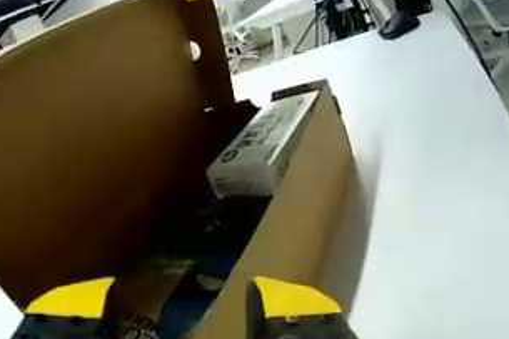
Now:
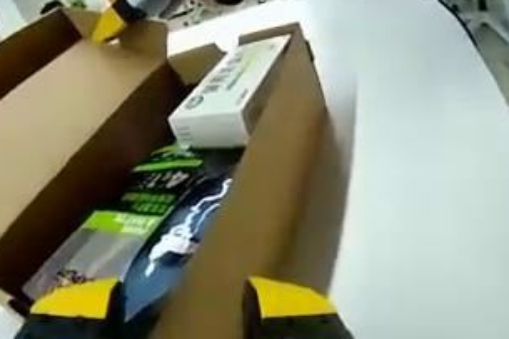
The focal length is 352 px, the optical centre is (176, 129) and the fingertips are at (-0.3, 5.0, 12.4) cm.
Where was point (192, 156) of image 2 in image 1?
[226, 205]
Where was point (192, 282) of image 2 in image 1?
[219, 311]
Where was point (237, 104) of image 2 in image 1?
[268, 157]
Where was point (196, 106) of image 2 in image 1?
[230, 159]
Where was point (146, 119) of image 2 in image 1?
[185, 167]
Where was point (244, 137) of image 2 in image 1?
[273, 187]
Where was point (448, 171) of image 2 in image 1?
[463, 213]
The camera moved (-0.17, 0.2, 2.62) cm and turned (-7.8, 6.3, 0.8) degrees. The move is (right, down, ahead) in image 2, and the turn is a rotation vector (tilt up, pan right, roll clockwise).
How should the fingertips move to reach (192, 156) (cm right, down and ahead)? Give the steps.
Same point in image 1: (226, 205)
Lens distortion: small
Without the rotation = (226, 205) rotated by (7.8, -6.3, -0.8) degrees = (187, 155)
Disparity in x = 187 - 192 = -5 px, too small to triangulate
Estimated depth: about 24.7 cm
Right of the camera = (x - centre x) * depth / focal length = (192 - 176) * 24.7 / 352 = 1.1 cm
Down from the camera = (y - centre y) * depth / focal length = (156 - 129) * 24.7 / 352 = 1.9 cm
From the fingertips = (right, down, depth) - fingertips = (1.1, 1.9, 24.7) - (-0.3, 5.0, 12.4) = (1.4, -3.1, 12.3) cm
Would closing now pinch that exact spot? no
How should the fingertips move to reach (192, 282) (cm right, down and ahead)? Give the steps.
Same point in image 1: (219, 311)
Lens distortion: too large to triangulate
Estimated depth: about 12.7 cm
Right of the camera: about 0.6 cm
Down from the camera: about 5.9 cm
From the fingertips = (right, down, depth) - fingertips = (0.6, 5.9, 12.7) - (-0.3, 5.0, 12.4) = (0.9, 0.9, 0.3) cm
Would closing now pinch that exact spot? yes
